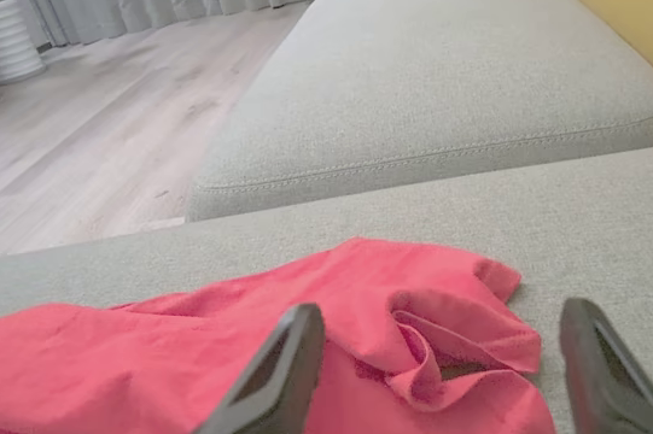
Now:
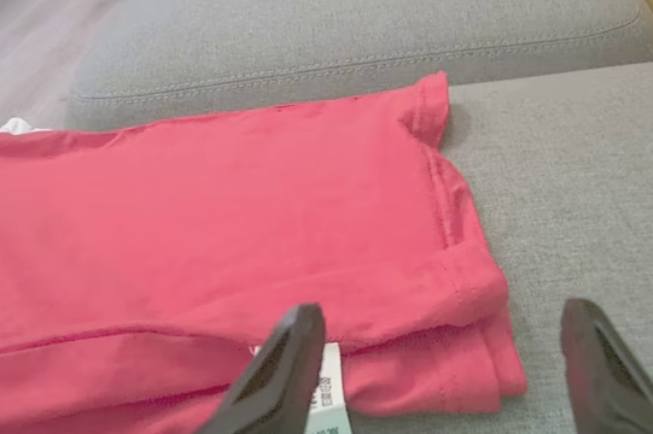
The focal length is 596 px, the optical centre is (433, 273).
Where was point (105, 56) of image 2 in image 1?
[222, 154]
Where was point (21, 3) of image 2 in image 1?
[120, 114]
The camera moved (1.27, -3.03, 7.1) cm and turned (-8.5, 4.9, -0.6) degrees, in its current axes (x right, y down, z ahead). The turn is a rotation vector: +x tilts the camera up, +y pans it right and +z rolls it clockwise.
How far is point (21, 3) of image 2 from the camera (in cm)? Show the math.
Match in image 1: (120, 114)
Lens distortion: too large to triangulate
Depth ≈ 183.7 cm
